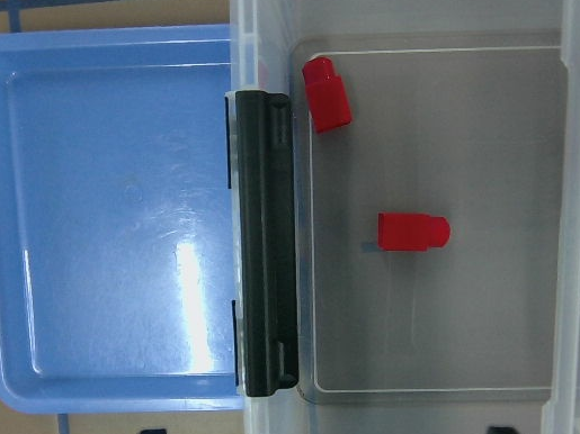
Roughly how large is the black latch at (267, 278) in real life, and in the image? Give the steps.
True size ≈ 17.7 cm
Edge pixels: (263, 93), (271, 394)
Size in pixels = √((271 - 263)² + (394 - 93)²) = 301 px
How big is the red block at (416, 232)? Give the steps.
True size ≈ 6.2 cm
Edge pixels: (379, 231), (450, 233)
Size in pixels = √((450 - 379)² + (233 - 231)²) = 71 px
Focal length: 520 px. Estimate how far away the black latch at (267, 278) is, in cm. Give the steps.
Depth = focal length · true size / size in pixels = 520 · 17.7 / 301 = 30.6 cm
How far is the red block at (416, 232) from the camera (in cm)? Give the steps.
Depth = focal length · true size / size in pixels = 520 · 6.2 / 71 = 45.4 cm
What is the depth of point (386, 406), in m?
0.49
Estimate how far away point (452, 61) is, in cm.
45.5
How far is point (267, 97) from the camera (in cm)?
29.9
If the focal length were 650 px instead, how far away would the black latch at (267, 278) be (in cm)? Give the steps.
Depth = focal length · true size / size in pixels = 650 · 17.7 / 301 = 38.2 cm
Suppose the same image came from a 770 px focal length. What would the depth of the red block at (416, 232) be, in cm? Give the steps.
Depth = focal length · true size / size in pixels = 770 · 6.2 / 71 = 67.2 cm
